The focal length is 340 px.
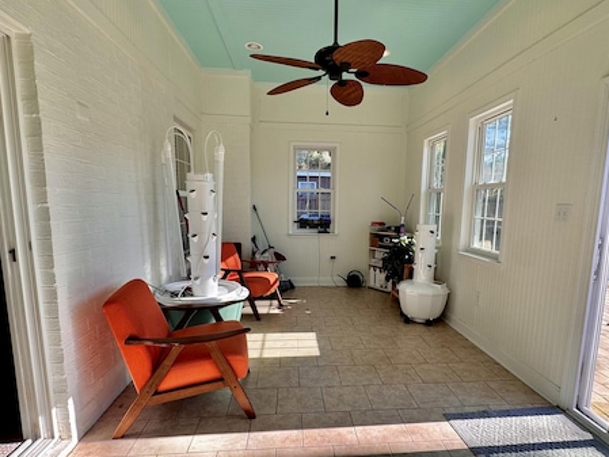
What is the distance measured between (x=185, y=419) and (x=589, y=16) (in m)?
3.48

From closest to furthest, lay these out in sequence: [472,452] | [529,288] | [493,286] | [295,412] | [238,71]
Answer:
[472,452] → [295,412] → [529,288] → [493,286] → [238,71]

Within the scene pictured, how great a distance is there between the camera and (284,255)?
5.56 meters

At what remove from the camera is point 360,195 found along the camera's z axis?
18.2ft

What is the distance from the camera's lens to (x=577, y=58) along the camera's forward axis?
2.18 m

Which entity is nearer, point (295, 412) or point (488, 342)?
point (295, 412)

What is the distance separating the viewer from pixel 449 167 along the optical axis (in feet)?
12.8

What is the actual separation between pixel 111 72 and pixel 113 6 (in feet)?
1.39

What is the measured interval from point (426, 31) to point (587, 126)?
199 cm

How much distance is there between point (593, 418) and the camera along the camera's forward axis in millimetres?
1955

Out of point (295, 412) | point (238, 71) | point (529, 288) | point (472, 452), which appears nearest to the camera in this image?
point (472, 452)

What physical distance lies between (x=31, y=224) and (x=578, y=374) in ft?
10.7

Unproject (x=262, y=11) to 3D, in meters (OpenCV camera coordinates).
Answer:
(-0.37, -1.94, 3.26)

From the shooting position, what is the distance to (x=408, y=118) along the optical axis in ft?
17.5

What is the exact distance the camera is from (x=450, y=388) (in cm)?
239

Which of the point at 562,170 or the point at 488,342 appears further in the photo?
the point at 488,342

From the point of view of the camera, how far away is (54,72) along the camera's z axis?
1881mm

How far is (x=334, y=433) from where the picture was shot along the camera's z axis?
6.32ft

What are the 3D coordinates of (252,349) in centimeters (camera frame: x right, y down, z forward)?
(-47, 112, 309)

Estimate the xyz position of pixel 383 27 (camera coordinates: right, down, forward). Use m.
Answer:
(0.77, -1.93, 3.44)

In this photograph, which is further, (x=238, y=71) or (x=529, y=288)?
(x=238, y=71)

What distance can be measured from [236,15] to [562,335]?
3750 millimetres

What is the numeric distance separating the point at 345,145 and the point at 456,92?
6.53ft
